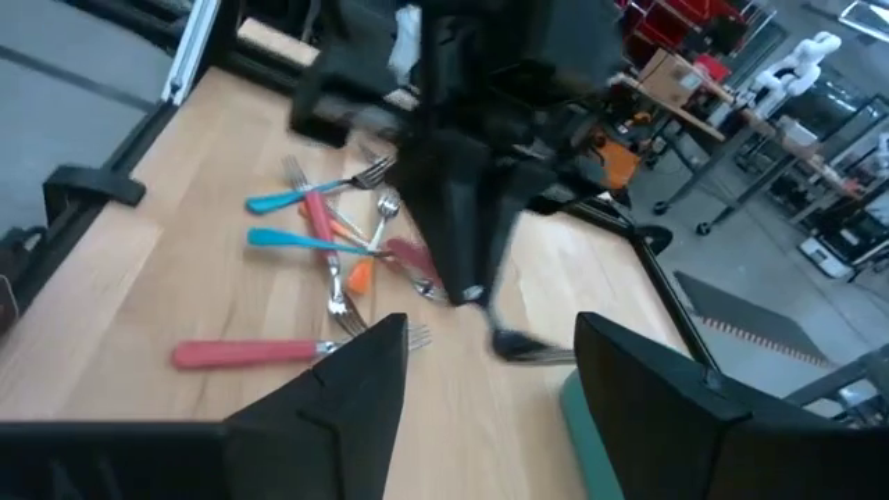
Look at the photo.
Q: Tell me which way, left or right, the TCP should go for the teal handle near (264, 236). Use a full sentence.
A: With the gripper as reference, the teal handle near (264, 236) sits to the left.
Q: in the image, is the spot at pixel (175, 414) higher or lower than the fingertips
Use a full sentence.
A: In the image, the spot at pixel (175, 414) appears lower than the fingertips.
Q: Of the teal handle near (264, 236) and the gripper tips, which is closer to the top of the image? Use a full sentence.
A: The teal handle near (264, 236) is nearer the top of the image than the gripper tips.
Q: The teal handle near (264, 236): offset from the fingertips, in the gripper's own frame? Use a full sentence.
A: Move 17.2 cm to the left, 7.1 cm down and 27.5 cm forward.
